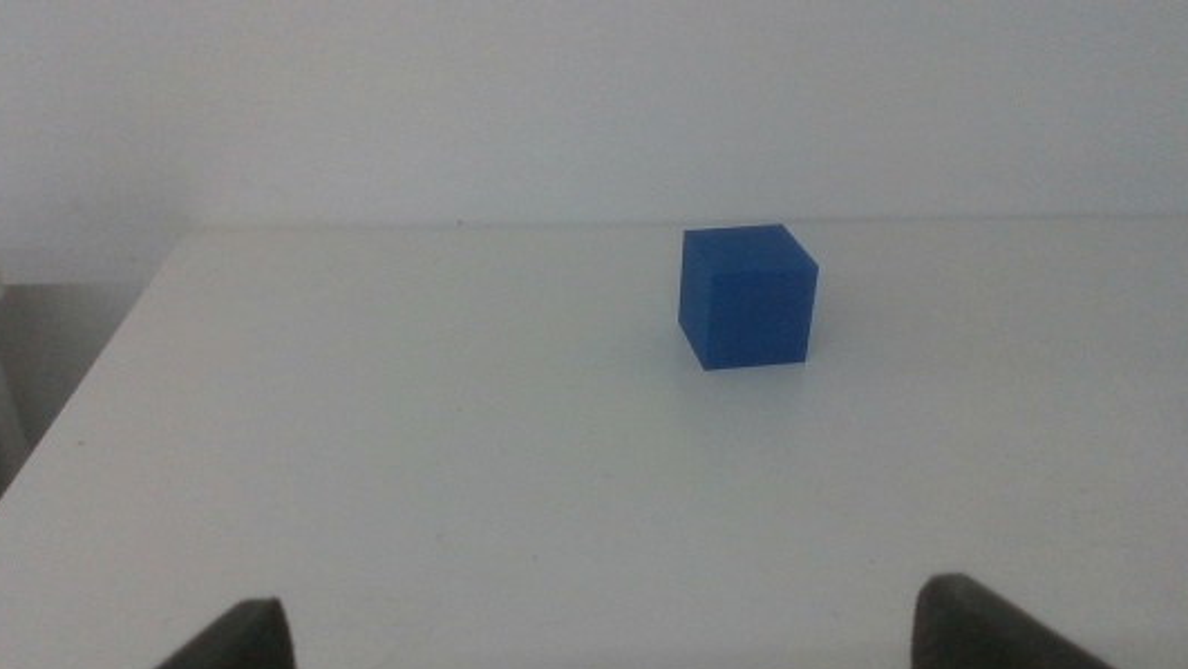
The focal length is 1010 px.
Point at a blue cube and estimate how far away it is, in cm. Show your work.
Pixel: (746, 291)
Edges: (743, 226), (753, 364)
Apparent span = √((753 − 743)² + (364 − 226)²) = 138 px
Physical span ≈ 6.8 cm
Depth = focal length × physical span / apparent span = 1010 × 6.8 / 138 = 49.8 cm
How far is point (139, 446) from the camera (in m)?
0.428
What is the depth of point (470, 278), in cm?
57.2
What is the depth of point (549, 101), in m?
0.591
